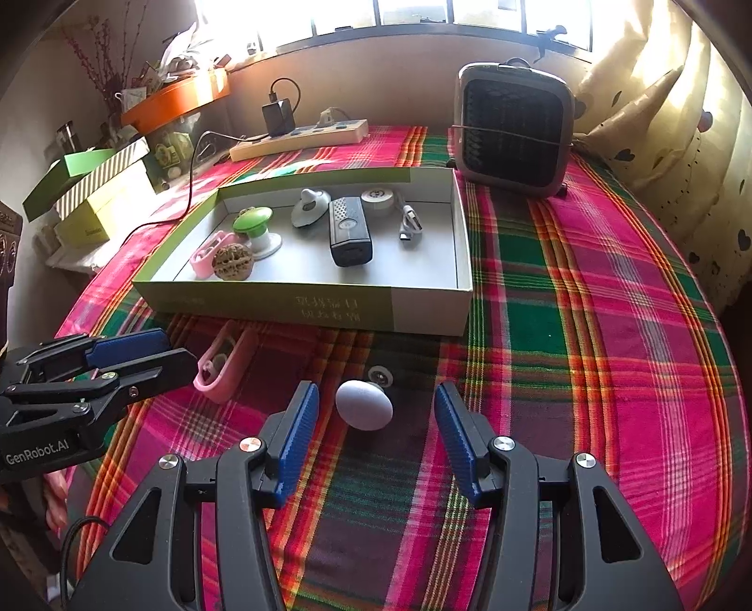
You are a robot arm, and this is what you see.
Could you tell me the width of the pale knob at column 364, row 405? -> roughly 2.5 centimeters
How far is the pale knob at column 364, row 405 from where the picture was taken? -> Looks like 11.3 centimeters.
